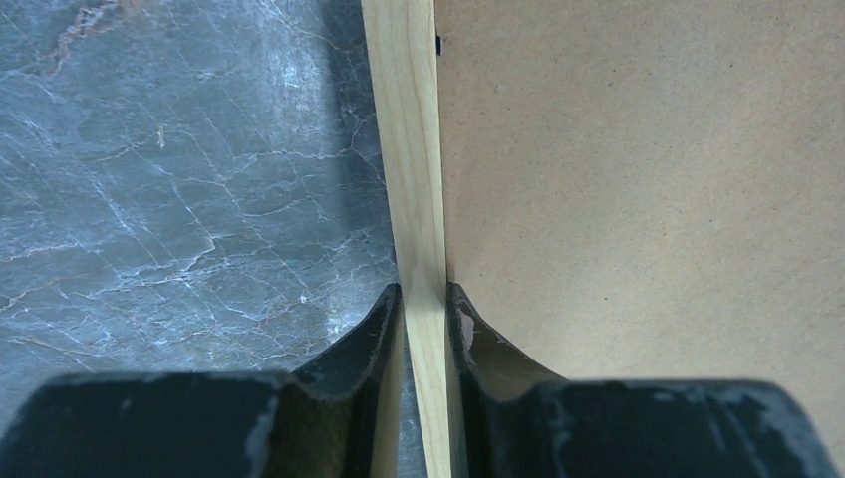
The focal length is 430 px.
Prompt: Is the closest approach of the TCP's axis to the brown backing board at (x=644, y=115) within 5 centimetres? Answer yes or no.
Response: No

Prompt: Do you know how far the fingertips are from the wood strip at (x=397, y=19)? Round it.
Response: 9 centimetres

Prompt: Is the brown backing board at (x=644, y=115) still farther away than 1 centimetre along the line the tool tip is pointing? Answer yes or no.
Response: Yes

